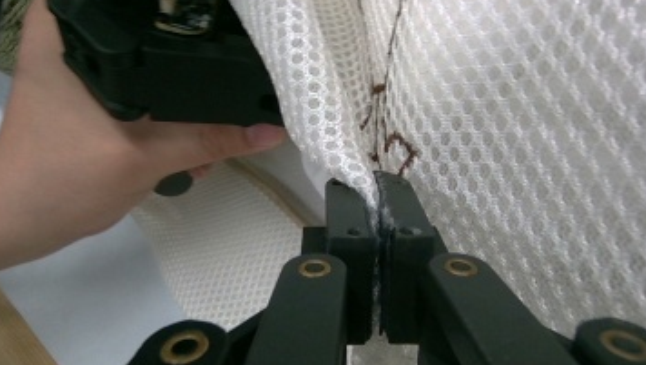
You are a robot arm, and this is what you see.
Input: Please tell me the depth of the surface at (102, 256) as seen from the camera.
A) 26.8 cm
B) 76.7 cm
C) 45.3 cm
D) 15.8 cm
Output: A) 26.8 cm
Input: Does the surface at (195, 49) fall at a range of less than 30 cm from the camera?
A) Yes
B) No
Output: A) Yes
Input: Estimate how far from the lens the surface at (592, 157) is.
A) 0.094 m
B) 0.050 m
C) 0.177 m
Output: A) 0.094 m
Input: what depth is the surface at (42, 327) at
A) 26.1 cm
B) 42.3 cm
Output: A) 26.1 cm
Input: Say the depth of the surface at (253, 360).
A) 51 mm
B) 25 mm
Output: A) 51 mm
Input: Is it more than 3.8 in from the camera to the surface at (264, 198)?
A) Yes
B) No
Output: A) Yes
